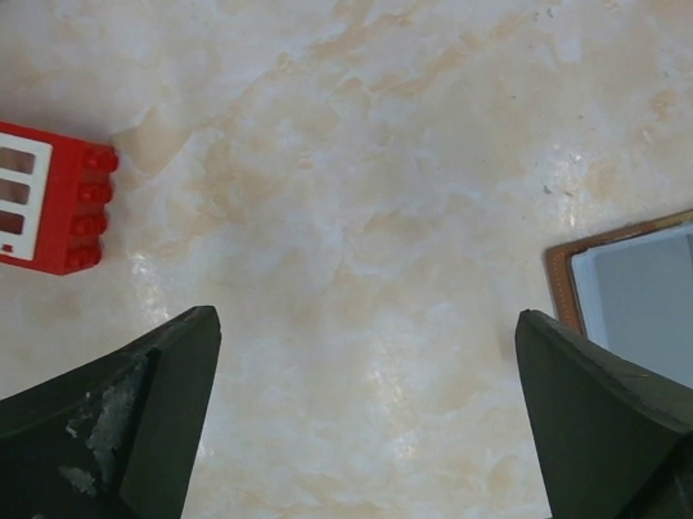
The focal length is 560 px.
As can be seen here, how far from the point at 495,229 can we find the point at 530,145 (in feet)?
0.15

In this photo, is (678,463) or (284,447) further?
(284,447)

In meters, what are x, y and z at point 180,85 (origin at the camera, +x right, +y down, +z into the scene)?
(-0.083, -0.088, 0.281)

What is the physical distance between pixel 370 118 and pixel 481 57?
0.06 meters

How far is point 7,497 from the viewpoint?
65 mm

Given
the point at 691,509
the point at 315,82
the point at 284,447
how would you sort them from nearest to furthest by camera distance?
the point at 691,509
the point at 315,82
the point at 284,447

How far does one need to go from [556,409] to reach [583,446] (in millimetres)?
14

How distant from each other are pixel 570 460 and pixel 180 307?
228 mm

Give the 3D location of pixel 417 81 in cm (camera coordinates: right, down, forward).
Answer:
(3.6, -9.0, 27.8)

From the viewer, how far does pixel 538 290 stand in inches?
11.34

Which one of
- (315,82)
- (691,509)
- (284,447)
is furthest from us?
(284,447)

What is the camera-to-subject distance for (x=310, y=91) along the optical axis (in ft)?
0.92

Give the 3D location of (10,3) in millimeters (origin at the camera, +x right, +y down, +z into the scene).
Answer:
(-168, -128, 278)

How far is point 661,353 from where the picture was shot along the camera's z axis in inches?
11.04

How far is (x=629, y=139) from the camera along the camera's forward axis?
0.28 metres

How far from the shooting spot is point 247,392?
0.30 meters

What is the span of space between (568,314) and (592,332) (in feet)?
0.05

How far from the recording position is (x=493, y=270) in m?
0.29

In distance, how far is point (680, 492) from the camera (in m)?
0.07

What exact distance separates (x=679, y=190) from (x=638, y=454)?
24.7 cm

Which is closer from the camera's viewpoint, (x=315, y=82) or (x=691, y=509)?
(x=691, y=509)

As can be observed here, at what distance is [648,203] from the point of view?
282 mm
